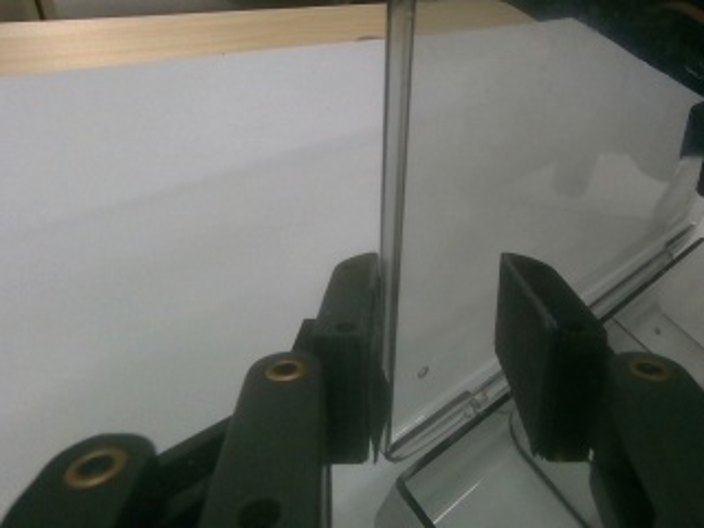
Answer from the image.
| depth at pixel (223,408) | 6.4 in |
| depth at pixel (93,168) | 8.9 in |
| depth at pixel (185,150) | 9.7 in |
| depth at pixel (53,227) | 7.9 in |
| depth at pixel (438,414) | 5.0 in |
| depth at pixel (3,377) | 6.3 in |
